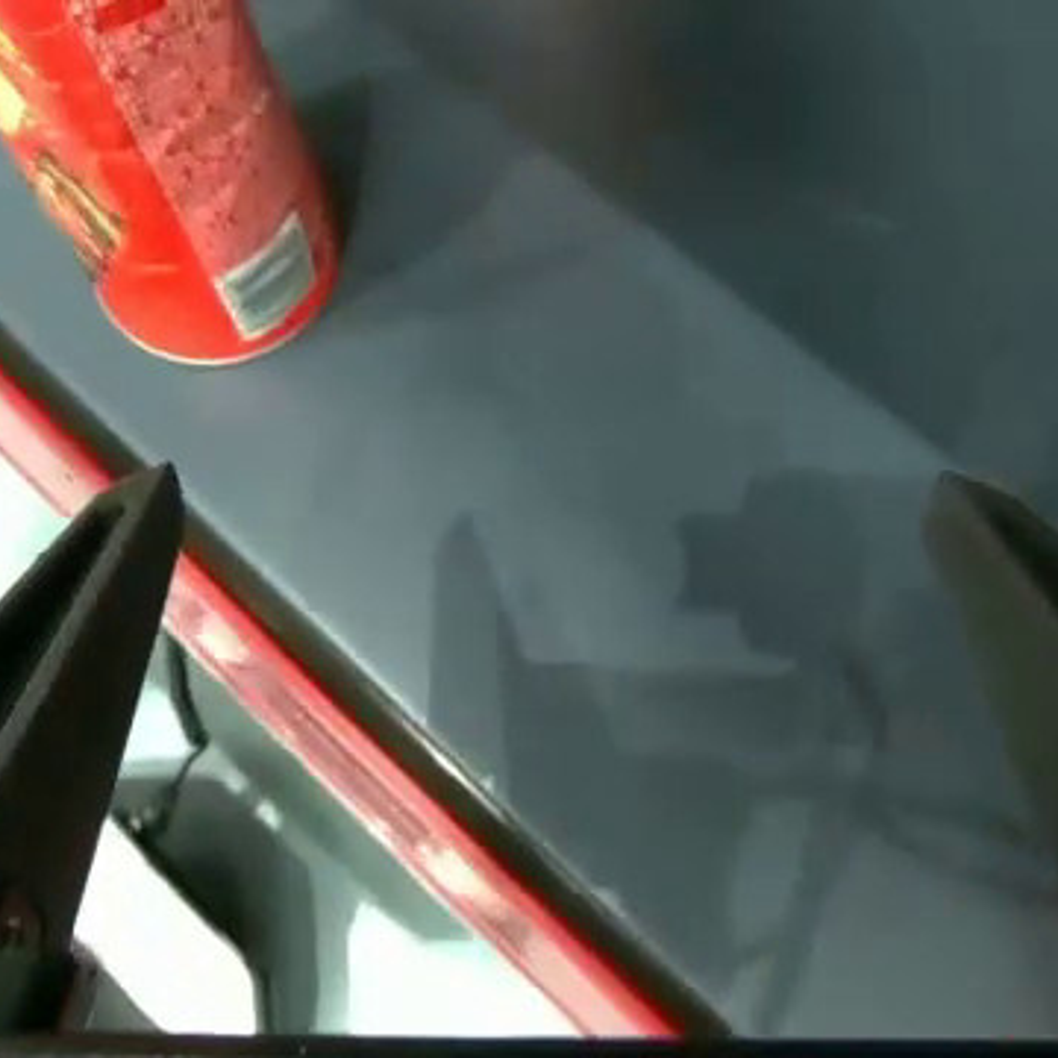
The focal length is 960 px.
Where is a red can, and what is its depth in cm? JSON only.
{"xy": [133, 101], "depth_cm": 17.3}
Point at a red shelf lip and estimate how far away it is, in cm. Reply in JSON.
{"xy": [433, 847], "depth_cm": 23.3}
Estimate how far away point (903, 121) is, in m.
0.283
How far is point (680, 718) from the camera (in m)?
0.234
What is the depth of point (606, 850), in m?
0.226
